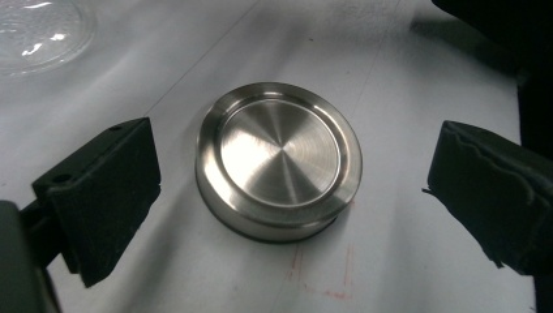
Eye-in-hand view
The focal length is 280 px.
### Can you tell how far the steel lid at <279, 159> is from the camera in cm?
That's 11.7 cm.

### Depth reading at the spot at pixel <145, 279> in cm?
The camera is 10.2 cm from the spot at pixel <145, 279>.

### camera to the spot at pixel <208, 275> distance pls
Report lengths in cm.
Maybe 10.7 cm.

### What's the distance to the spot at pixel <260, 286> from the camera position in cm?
It's 10.9 cm away.

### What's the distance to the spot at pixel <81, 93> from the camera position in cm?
Looks like 13.5 cm.

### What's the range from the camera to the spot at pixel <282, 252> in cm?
Close to 11.7 cm.

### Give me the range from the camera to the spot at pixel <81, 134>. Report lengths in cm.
About 12.4 cm.

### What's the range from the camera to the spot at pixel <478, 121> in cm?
Roughly 18.4 cm from the viewpoint.

